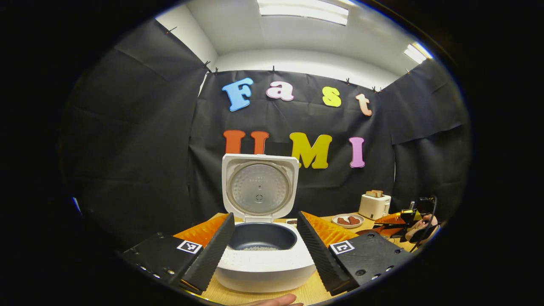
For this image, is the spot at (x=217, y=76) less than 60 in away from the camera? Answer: Yes
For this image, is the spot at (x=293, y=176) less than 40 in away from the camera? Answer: Yes
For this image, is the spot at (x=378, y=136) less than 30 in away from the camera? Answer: No
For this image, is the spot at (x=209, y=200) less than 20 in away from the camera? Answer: No
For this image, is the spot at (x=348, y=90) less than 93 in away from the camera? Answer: Yes
